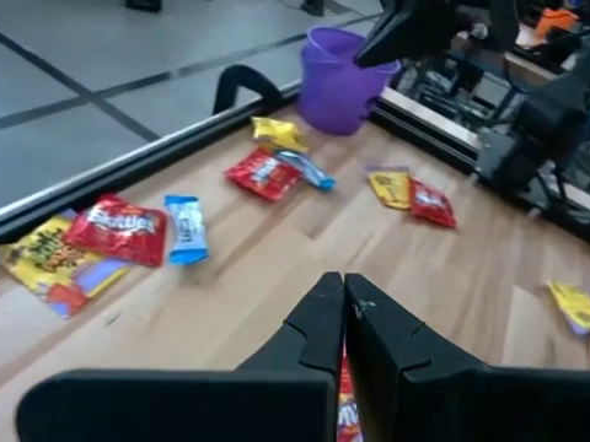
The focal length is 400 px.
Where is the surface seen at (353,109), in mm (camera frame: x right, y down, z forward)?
(87, -164, 586)

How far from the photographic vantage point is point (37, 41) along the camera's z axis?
7.395 feet

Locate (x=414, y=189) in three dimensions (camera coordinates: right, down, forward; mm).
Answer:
(167, -44, 549)

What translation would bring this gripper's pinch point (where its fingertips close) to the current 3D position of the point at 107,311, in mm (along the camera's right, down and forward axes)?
(-160, 50, 204)

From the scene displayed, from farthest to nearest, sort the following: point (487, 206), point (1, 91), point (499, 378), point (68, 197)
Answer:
point (1, 91) → point (487, 206) → point (68, 197) → point (499, 378)

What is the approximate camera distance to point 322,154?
0.569m

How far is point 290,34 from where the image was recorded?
351.4cm

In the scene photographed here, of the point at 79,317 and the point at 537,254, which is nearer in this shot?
the point at 79,317

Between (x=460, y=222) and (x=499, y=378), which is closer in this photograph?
(x=499, y=378)

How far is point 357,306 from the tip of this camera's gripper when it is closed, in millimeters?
26

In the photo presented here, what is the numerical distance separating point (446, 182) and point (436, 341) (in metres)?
0.590

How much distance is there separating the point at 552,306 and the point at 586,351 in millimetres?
61

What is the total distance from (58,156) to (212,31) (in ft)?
6.199

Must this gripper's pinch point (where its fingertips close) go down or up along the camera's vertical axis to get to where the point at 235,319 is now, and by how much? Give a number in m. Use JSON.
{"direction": "down", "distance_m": 0.064}

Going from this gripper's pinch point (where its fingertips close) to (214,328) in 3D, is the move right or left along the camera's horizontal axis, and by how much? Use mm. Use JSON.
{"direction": "left", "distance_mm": 80}

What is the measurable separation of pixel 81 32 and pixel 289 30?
5.808 ft

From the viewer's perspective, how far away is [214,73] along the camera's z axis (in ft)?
8.500

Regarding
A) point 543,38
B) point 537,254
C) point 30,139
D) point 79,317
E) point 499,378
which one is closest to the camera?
point 499,378

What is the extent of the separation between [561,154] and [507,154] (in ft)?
0.252

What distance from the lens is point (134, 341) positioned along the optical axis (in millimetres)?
302

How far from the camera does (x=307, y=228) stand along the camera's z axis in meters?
0.445

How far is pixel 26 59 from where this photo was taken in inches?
82.38

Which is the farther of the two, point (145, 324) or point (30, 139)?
point (30, 139)

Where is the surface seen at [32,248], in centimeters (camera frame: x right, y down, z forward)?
(-20.8, 2.2, 32.2)

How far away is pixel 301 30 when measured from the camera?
369.2 cm

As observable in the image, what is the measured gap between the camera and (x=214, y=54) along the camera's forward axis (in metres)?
2.781

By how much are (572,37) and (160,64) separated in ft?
7.013
